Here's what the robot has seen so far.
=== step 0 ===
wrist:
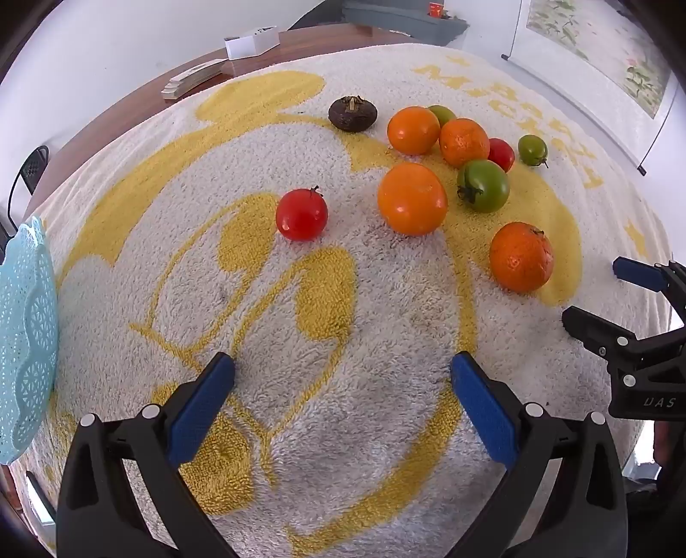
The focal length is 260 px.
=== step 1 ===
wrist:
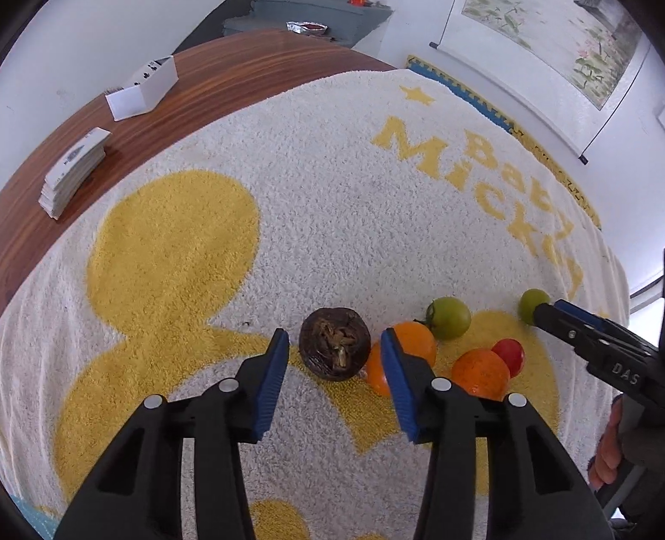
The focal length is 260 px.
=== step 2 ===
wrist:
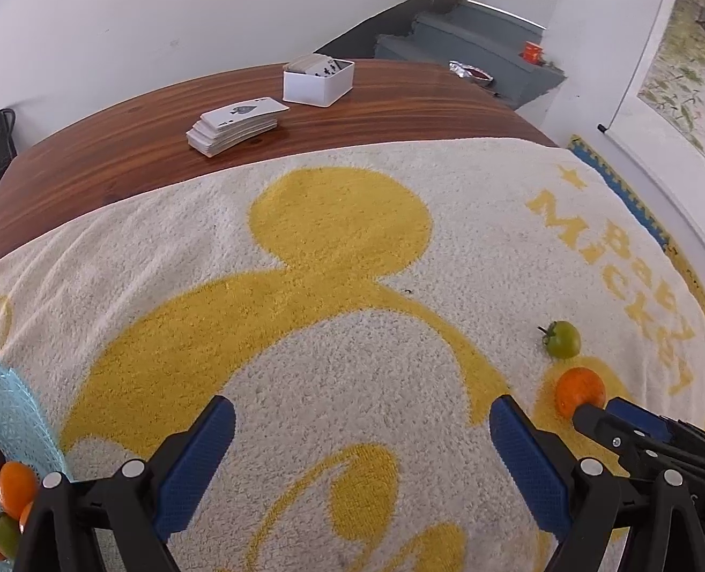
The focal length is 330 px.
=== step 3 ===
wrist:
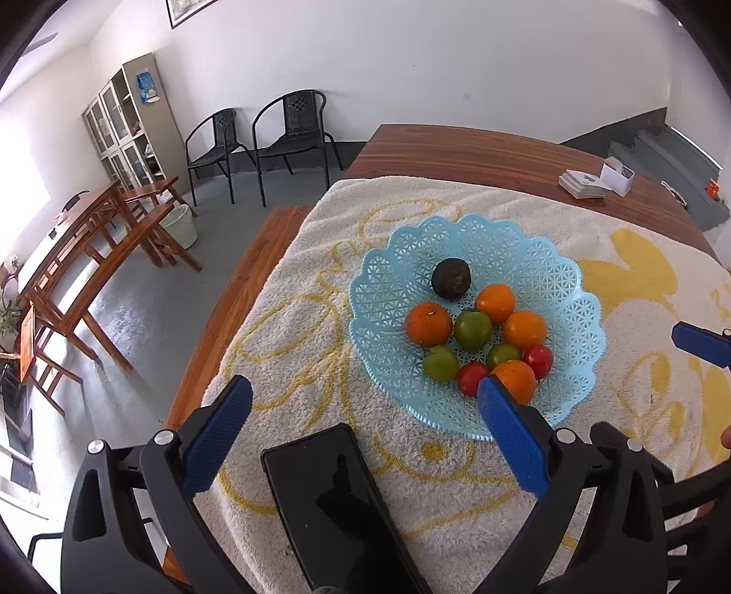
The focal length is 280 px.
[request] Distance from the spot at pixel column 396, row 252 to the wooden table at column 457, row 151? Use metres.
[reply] 0.406 meters
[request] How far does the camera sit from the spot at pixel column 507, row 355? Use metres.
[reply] 0.195 meters
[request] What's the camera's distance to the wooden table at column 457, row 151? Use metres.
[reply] 0.513 meters
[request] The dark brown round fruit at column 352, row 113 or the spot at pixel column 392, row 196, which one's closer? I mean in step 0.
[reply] the spot at pixel column 392, row 196
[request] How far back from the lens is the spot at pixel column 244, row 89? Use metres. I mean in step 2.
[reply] 0.447 meters
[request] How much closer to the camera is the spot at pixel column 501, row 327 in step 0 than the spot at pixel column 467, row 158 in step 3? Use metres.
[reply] 0.371 meters
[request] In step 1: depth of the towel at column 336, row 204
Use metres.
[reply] 0.192 meters
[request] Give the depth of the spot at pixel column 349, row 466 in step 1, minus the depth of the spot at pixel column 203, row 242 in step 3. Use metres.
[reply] -1.658 meters
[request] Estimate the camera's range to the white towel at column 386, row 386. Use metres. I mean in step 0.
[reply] 0.105 meters
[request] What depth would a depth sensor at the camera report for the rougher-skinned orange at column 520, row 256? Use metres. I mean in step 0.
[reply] 0.105 meters
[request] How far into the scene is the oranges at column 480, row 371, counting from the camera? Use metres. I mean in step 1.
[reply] 0.119 meters
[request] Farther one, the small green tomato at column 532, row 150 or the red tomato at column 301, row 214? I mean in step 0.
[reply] the small green tomato
